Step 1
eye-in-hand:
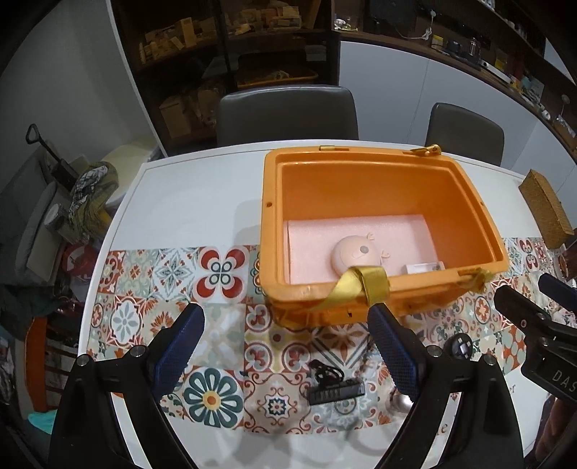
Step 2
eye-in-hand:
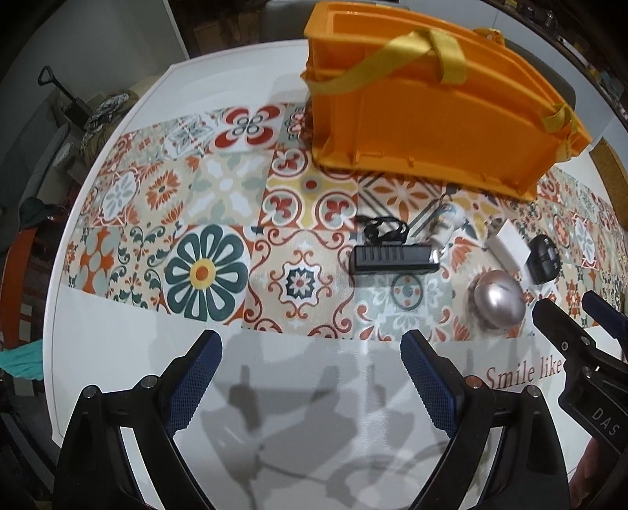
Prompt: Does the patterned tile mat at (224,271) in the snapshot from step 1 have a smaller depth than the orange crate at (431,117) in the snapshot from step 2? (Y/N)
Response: N

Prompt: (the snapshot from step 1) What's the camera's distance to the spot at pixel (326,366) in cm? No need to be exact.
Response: 26 centimetres

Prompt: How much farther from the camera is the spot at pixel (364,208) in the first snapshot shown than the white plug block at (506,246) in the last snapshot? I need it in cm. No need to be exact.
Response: 17 centimetres

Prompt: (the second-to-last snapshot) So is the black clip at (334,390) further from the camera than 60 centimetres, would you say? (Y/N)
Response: N

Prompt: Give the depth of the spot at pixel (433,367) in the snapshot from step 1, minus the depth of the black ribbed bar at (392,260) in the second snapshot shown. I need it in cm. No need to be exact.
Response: -12 centimetres

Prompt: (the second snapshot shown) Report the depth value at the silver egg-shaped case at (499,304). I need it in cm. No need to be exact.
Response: 16 centimetres

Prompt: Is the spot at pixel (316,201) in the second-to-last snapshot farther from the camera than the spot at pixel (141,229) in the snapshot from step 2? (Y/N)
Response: Y

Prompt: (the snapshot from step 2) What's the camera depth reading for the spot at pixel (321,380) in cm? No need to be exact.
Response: 18 centimetres

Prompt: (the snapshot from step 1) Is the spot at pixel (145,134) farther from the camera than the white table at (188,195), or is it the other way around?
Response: The spot at pixel (145,134)

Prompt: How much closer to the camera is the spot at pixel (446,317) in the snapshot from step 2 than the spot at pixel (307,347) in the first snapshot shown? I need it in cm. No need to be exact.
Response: 9 centimetres

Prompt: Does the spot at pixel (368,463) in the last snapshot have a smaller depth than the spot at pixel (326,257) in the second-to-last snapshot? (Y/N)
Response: Y

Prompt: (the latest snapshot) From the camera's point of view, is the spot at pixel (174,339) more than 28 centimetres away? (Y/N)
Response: N

